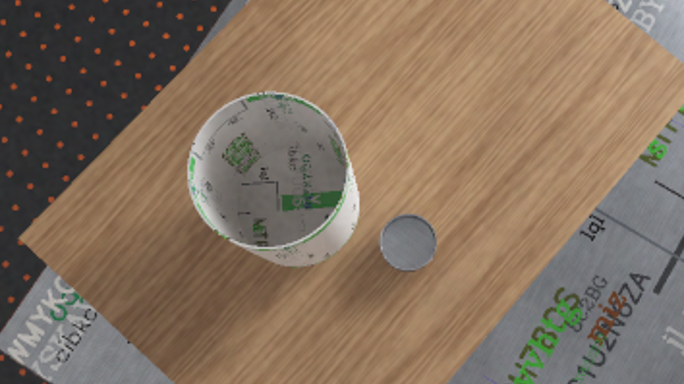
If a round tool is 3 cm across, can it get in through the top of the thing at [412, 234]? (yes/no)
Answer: Yes
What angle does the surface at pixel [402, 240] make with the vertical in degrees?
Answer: About 90°
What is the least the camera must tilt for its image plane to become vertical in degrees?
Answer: About 78°
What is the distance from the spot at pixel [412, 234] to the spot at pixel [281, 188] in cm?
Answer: About 12 cm
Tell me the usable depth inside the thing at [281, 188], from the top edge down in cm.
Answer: About 14 cm
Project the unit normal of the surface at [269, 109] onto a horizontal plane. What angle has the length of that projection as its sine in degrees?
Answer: About 90°
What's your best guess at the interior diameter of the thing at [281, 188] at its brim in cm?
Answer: About 11 cm
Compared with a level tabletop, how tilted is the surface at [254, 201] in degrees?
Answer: About 0°
